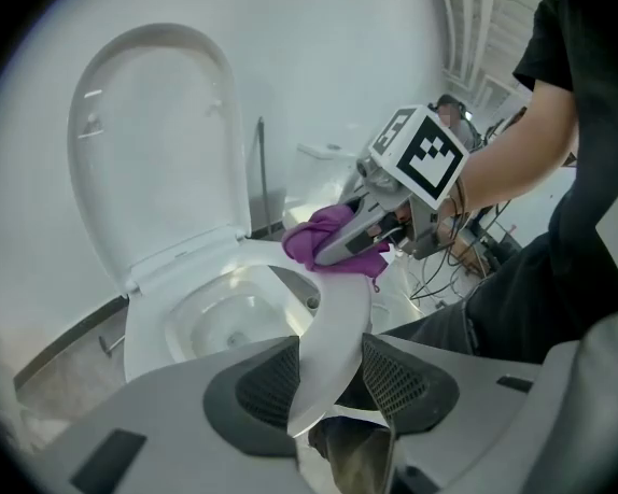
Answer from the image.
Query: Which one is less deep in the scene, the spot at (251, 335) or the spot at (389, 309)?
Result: The spot at (251, 335).
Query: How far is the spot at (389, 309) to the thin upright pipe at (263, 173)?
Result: ~1216 millimeters.
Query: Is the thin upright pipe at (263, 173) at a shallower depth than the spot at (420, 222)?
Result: Nope.
